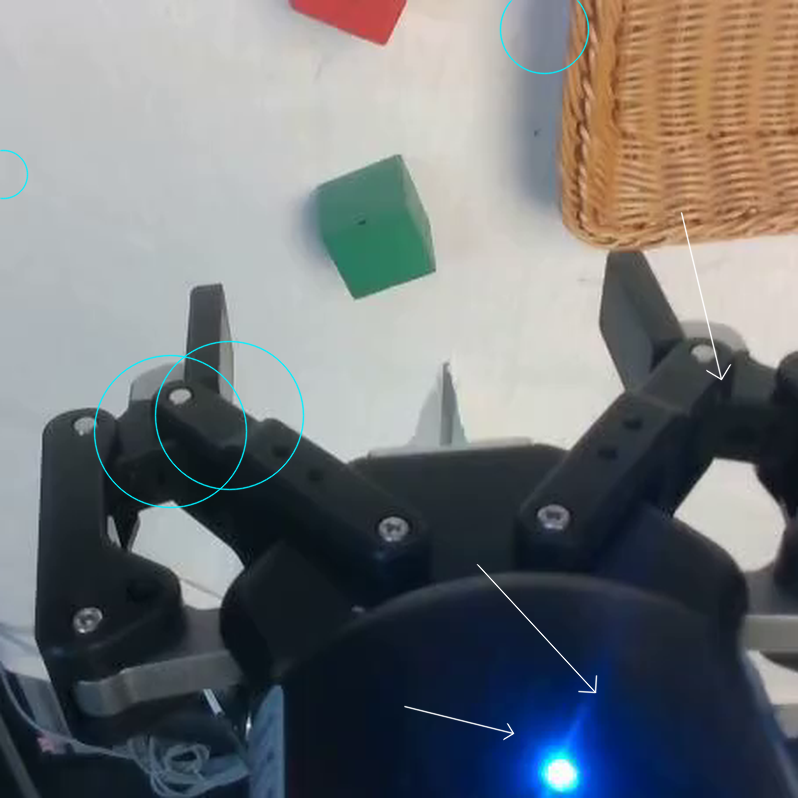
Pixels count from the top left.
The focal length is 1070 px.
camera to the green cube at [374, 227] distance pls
568 mm
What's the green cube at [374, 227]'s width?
61 mm
